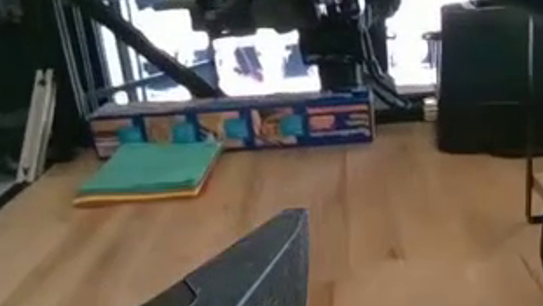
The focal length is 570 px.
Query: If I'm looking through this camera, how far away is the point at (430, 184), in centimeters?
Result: 55.9
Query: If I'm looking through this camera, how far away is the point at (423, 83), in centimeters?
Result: 83.3
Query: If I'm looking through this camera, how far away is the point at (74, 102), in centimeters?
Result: 78.2
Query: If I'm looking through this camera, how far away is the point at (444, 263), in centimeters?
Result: 42.7
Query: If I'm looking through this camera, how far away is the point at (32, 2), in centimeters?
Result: 74.2
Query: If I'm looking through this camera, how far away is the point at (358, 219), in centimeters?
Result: 51.5
